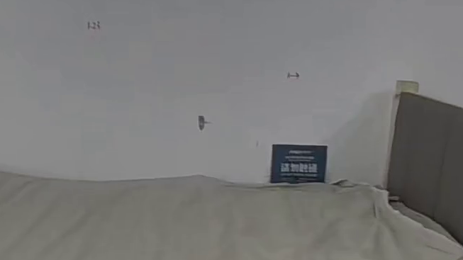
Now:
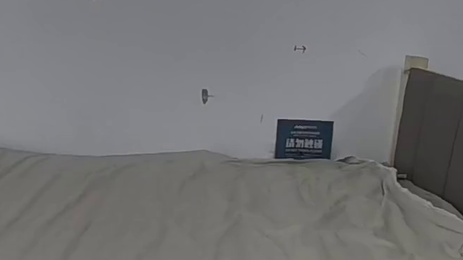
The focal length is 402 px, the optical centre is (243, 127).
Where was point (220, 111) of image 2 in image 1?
[217, 137]
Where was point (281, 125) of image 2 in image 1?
[276, 150]
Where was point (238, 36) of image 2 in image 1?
[233, 64]
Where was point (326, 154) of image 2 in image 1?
[320, 178]
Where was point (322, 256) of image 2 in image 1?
out of view
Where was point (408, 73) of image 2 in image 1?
[399, 97]
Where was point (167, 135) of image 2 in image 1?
[165, 161]
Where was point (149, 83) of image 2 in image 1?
[147, 110]
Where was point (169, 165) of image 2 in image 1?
[166, 190]
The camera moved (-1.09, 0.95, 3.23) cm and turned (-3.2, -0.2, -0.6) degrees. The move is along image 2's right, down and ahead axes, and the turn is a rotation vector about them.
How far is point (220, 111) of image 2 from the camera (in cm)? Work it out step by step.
Match in image 1: (217, 137)
Lens distortion: small
Corrected for the turn = (217, 137) rotated by (3.2, 0.2, 0.6) degrees = (218, 114)
Disparity in y = 114 - 111 = 3 px, too small to triangulate
Estimated depth ≈ 118.8 cm
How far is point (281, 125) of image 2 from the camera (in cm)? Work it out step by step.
Match in image 1: (276, 150)
Lens distortion: small
Corrected for the turn = (276, 150) rotated by (3.2, 0.2, 0.6) degrees = (277, 128)
Disparity in x = 277 - 281 = -4 px, too small to triangulate
Estimated depth ≈ 121.3 cm
